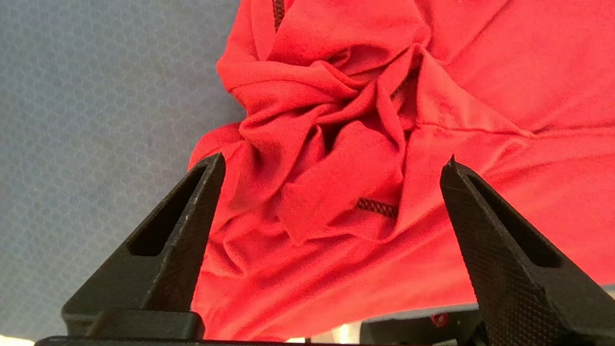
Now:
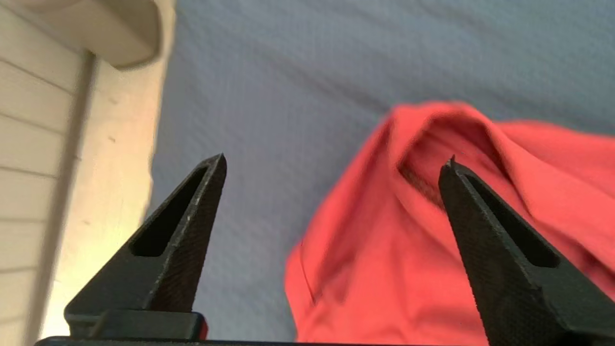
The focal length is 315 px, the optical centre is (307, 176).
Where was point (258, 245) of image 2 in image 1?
[95, 154]
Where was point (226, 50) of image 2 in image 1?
out of view
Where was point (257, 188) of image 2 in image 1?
[78, 97]
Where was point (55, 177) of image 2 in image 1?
out of view
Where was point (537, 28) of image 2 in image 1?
out of view
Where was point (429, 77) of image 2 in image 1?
out of view
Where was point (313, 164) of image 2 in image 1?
[130, 58]
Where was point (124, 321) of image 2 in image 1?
on the gripper
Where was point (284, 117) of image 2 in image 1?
[89, 16]
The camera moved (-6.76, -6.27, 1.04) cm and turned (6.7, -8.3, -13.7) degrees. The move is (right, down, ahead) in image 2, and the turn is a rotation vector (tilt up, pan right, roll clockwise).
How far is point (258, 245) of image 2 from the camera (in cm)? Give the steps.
Same point in image 1: (95, 154)
Lens distortion: small
Without the rotation = (95, 154) rotated by (-6.7, 8.3, 13.7) degrees = (163, 151)
Disparity in x = 163 - 258 = -95 px
Pixels from centre = 163 - 307 = -144 px
Depth = (focal length · move right - pixels from centre · move ahead) / disparity = (315 · (-6.76) - (-144) · 1.04) / (-95) = (-2129.4 - (-149.76)) / (-95) = -1979.64 / (-95) = 20.8 cm
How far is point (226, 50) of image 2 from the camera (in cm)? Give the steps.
Same point in image 1: out of view, so can't triangulate
Depth ≈ 24.0 cm
